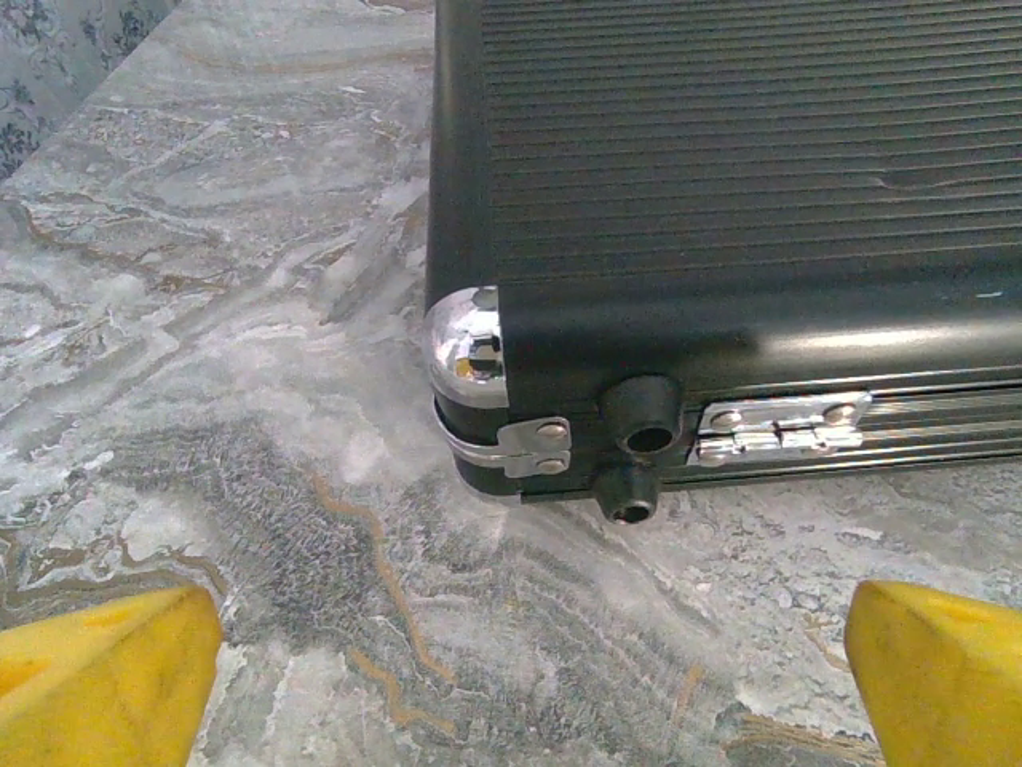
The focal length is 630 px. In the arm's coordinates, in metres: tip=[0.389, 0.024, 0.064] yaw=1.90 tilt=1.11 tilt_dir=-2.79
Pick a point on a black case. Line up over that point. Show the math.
Black case: at (719, 192)
Where the gripper would land: (535, 691)
Gap right in the image ≈ 0.038 m
Gap up in the image ≈ 0.073 m
Image right, in the arm's axes = (cos(yaw), sin(yaw)) = (cos(1.90), sin(1.90)) = (-0.323, 0.946)
Image up, in the arm's axes = (-sin(yaw), cos(yaw)) = (-0.946, -0.323)
Move = gap right · image right + gap up · image up = 0.038 · (-0.323, 0.946) + 0.073 · (-0.946, -0.323) = (-0.081, 0.012) m
New position = tip + move = (0.389, 0.024) + (-0.081, 0.012) = (0.308, 0.036) m
Distance to move = √((-0.081)² + 0.012²) = 0.082 m
Lined up before the move (within 0.02 m)? 0.082 ≥ 0.02, so no
